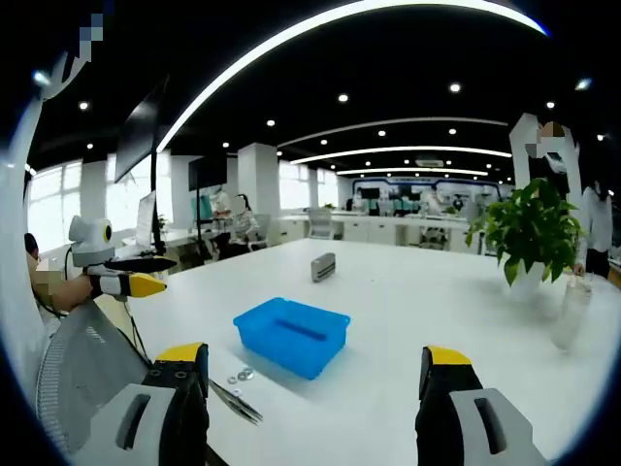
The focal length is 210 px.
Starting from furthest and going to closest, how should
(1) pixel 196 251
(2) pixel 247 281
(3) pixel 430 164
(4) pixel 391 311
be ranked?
1. (3) pixel 430 164
2. (1) pixel 196 251
3. (2) pixel 247 281
4. (4) pixel 391 311

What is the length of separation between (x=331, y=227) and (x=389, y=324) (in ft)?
9.15

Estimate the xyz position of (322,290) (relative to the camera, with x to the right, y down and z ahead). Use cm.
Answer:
(2.7, 11.6, 56.2)

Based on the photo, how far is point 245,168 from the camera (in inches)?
162.82

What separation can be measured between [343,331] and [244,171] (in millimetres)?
4583

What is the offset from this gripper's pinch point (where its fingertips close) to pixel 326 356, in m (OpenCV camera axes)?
(0.016, 0.093, 0.142)

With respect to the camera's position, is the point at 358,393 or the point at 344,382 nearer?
the point at 358,393

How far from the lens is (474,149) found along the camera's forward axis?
3114 millimetres

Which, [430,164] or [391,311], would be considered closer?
[391,311]

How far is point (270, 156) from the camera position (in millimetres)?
4218

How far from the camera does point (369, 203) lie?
527.2 centimetres

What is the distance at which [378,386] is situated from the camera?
0.22 metres

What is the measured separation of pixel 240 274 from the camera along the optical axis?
0.71 meters

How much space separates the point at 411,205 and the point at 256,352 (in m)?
5.41

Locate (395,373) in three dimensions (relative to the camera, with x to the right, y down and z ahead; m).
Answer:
(0.121, 0.182, 0.244)

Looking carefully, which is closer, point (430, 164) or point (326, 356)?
point (326, 356)

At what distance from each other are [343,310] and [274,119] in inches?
146.32

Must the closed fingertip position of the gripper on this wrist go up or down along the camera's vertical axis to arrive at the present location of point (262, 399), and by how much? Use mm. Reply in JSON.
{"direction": "down", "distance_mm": 134}

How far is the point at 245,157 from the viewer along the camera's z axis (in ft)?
13.35

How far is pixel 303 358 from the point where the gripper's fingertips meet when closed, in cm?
14.3

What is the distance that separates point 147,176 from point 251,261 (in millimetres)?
4043

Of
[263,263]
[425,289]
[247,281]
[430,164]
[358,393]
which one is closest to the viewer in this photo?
[358,393]

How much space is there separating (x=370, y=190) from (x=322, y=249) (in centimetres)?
476.6

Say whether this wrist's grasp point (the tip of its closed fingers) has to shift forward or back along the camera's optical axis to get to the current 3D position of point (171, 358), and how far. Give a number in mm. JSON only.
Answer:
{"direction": "back", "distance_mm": 27}

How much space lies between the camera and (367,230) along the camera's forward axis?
2772mm

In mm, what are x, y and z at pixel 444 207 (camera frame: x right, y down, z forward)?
(3392, -1078, 4409)

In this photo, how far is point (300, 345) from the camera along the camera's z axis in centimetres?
32.5
